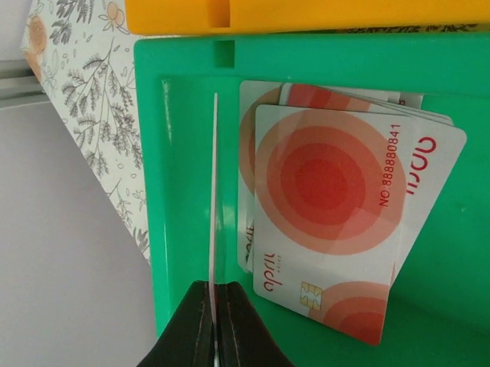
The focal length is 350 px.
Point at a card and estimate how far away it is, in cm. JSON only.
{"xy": [331, 156], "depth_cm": 11.8}
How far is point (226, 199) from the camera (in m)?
0.152
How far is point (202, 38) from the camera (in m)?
0.090
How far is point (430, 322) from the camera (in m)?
0.142
